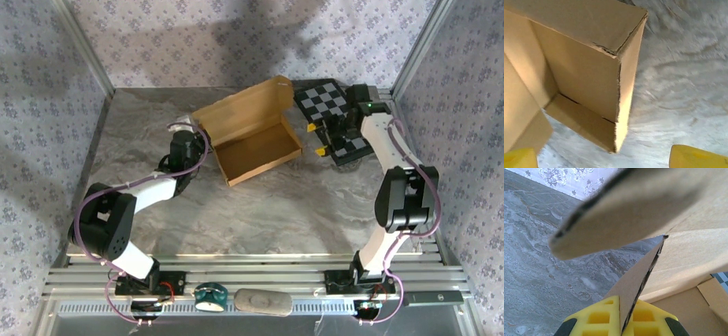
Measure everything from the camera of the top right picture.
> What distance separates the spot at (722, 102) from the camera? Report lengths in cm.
25.1 cm
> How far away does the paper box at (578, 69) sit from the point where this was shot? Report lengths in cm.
31.2 cm
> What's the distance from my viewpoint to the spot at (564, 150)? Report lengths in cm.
74.3 cm
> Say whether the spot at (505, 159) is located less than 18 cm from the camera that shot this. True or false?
true
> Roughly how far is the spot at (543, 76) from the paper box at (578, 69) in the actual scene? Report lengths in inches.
3.5 in
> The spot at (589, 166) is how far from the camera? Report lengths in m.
0.715 m
